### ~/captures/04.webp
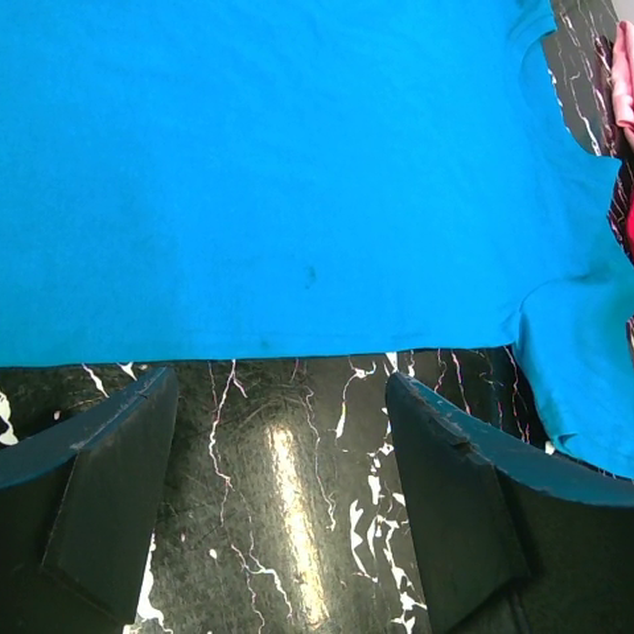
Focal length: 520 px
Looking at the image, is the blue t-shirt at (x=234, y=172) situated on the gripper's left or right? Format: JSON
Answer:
{"value": "left"}
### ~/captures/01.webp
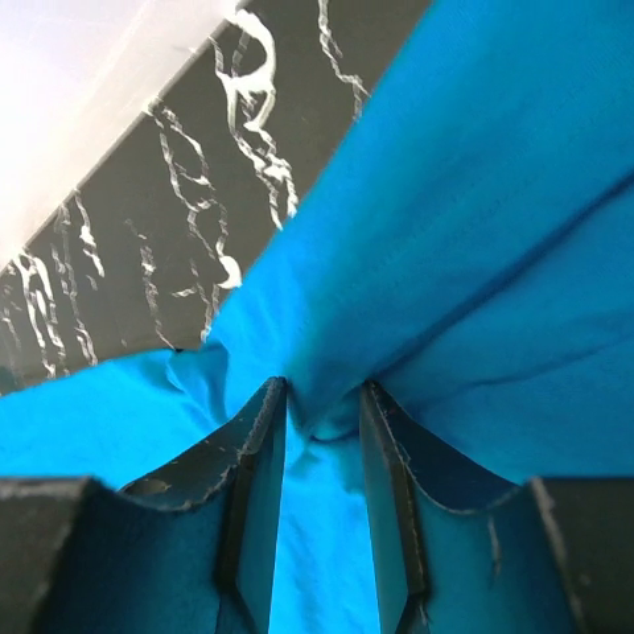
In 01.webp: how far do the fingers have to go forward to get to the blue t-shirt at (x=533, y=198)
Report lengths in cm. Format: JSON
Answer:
{"value_cm": 1.2}
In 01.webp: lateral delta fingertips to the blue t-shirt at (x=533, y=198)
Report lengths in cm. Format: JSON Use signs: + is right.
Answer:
{"right_cm": 4.7}
